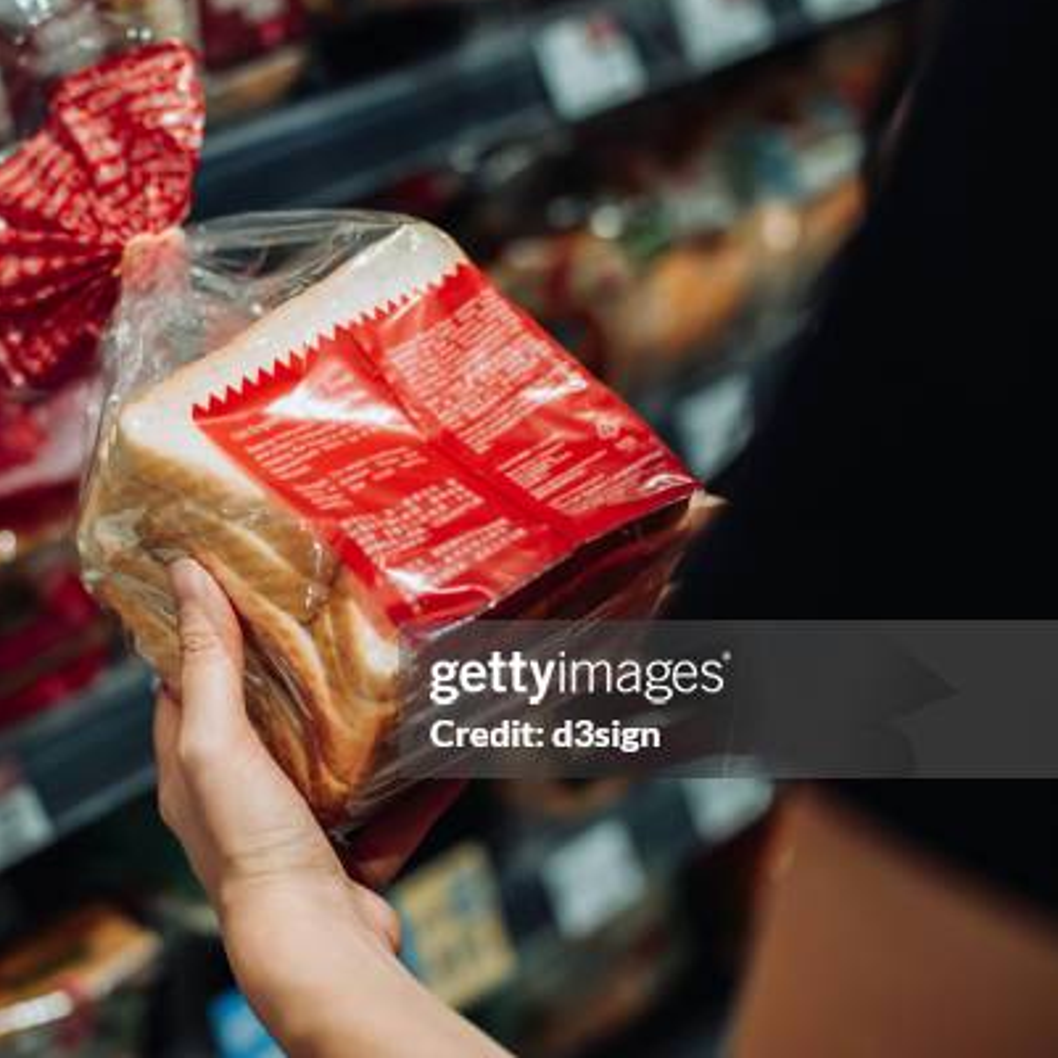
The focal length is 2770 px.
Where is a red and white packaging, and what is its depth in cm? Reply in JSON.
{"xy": [302, 426], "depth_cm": 87.3}
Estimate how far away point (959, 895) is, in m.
0.712
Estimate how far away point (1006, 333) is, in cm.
69.4
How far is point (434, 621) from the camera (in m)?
0.832
